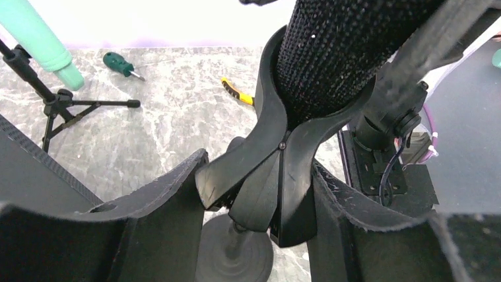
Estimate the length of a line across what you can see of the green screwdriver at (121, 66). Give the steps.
True size ~ 8.9 cm
Edge pixels: (105, 55), (143, 81)
Apparent size = sqrt((143 - 105)**2 + (81 - 55)**2) = 46 px
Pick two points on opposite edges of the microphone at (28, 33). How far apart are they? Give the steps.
True size ~ 3.3 cm
Edge pixels: (17, 42), (44, 21)
Apparent size = sqrt((44 - 17)**2 + (42 - 21)**2) = 34 px
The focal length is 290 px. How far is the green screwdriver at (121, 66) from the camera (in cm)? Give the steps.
Distance = focal length * true size / apparent size = 290 * 8.9 / 46 = 56.1 cm
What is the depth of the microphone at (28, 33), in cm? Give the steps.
Distance = focal length * true size / apparent size = 290 * 3.3 / 34 = 28.1 cm
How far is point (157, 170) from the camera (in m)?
0.453
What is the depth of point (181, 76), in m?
0.567
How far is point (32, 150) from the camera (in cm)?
23.2
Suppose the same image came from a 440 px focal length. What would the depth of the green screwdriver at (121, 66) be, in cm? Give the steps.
Distance = focal length * true size / apparent size = 440 * 8.9 / 46 = 85.1 cm
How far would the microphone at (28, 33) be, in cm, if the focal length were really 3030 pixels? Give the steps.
Distance = focal length * true size / apparent size = 3030 * 3.3 / 34 = 294.1 cm
